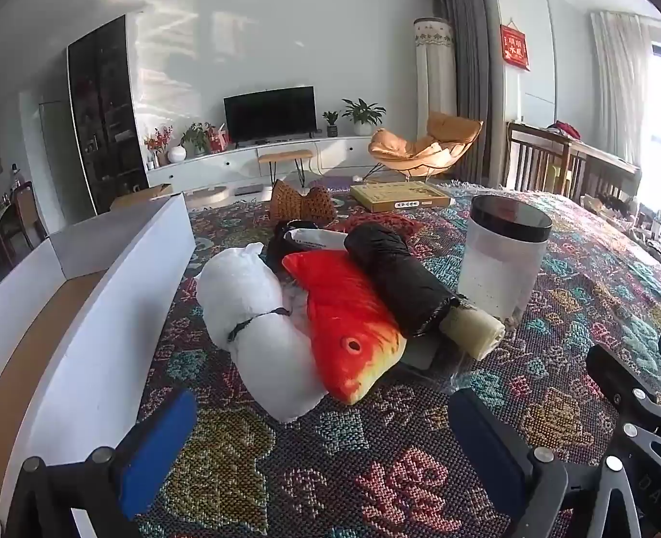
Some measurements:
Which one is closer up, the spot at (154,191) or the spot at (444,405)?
Should be the spot at (444,405).
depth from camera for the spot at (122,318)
0.207 m.
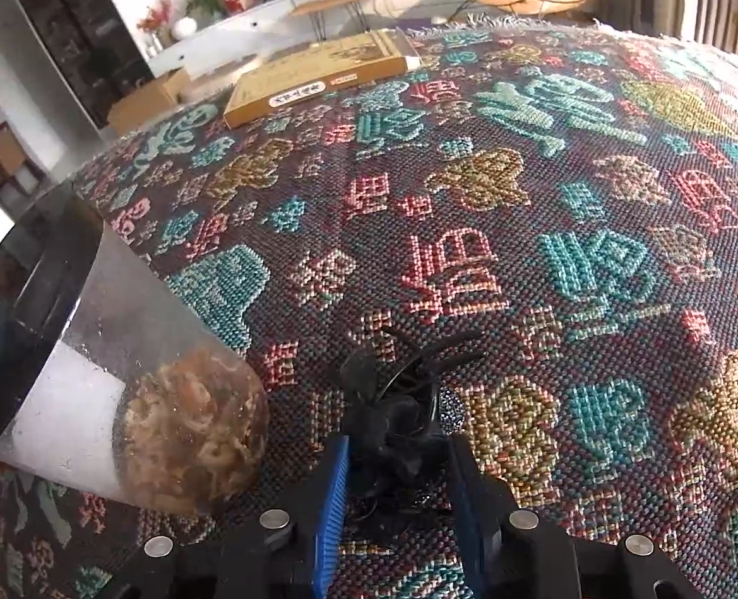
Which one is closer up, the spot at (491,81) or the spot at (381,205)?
Should be the spot at (381,205).
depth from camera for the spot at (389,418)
0.129 m.
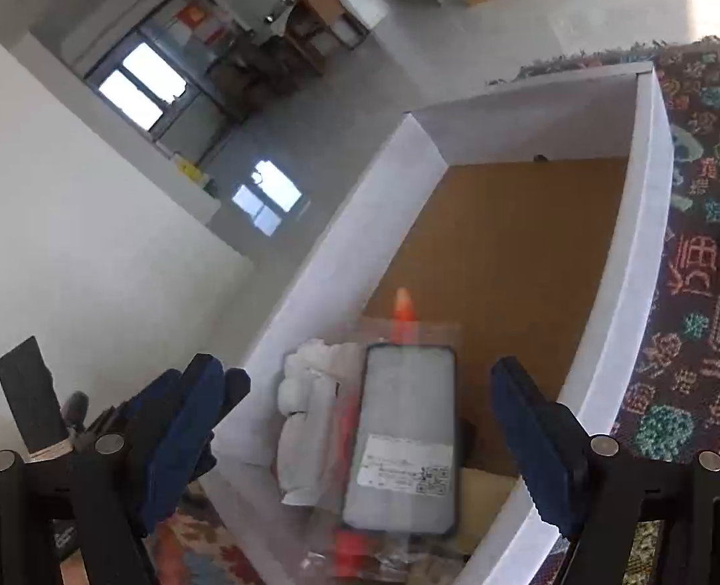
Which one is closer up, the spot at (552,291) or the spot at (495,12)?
Should be the spot at (552,291).
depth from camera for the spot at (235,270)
1.974 m.
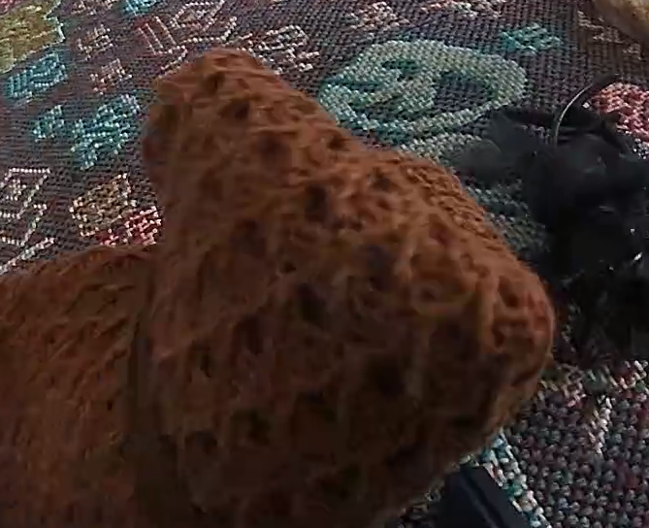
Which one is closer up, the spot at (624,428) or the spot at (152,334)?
Should be the spot at (152,334).
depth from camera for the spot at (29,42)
0.297 m.
